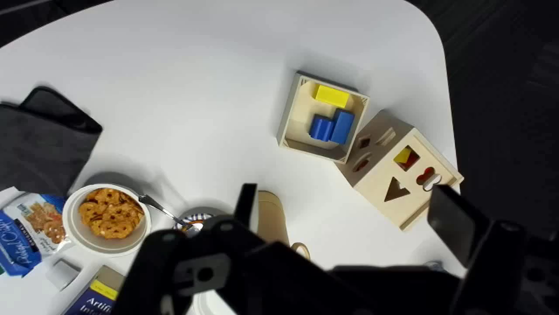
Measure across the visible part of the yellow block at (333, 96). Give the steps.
Real size ≈ 6.1 cm
Endpoints: (316, 91), (347, 101)
Size in the image = √((347 − 316)² + (101 − 91)²) = 33 px
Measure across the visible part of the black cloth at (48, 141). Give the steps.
Real size ≈ 18.6 cm
Endpoints: (42, 193), (54, 91)
Size in the image = √((54 − 42)² + (193 − 91)²) = 103 px
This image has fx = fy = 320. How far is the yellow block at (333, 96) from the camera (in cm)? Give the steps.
Distance = focal length × real size / size in the image = 320 × 6.1 / 33 = 59.2 cm
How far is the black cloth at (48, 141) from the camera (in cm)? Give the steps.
Distance = focal length × real size / size in the image = 320 × 18.6 / 103 = 57.8 cm
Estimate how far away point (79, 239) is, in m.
0.590
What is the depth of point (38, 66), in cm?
54.8
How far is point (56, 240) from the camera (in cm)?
61.1
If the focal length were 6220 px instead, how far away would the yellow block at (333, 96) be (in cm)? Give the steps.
Distance = focal length × real size / size in the image = 6220 × 6.1 / 33 = 1149.8 cm
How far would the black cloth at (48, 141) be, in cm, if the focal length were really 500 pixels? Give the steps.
Distance = focal length × real size / size in the image = 500 × 18.6 / 103 = 90.3 cm
